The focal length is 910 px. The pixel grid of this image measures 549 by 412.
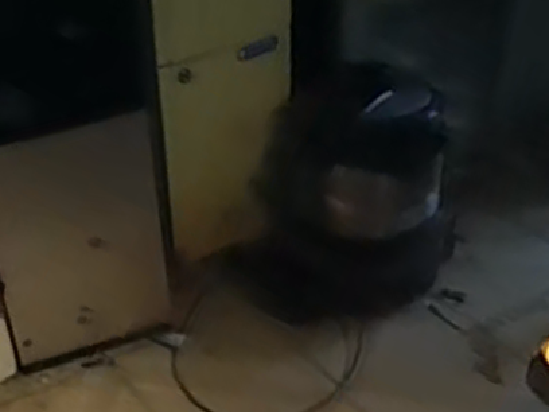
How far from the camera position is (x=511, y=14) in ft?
6.307

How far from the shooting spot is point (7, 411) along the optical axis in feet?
5.031

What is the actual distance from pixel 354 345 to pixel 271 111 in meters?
0.475

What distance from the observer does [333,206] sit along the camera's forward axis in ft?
5.553

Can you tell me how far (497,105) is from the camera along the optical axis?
1.986 metres

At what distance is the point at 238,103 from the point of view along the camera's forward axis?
5.711 ft

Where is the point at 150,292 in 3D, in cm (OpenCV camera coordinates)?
(-22.6, 15.6, 161.5)

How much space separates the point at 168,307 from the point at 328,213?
1.118 ft

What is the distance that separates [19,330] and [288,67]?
0.702 metres

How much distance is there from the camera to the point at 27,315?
1529 mm

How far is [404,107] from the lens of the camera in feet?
5.368

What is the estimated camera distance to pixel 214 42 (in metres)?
1.659

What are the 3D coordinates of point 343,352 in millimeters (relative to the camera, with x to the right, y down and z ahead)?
(119, 263, 1641)

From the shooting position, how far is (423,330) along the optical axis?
1709 mm

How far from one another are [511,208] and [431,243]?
1.130 feet

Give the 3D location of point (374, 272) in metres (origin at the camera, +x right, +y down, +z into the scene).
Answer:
(0.177, 0.125, 1.707)
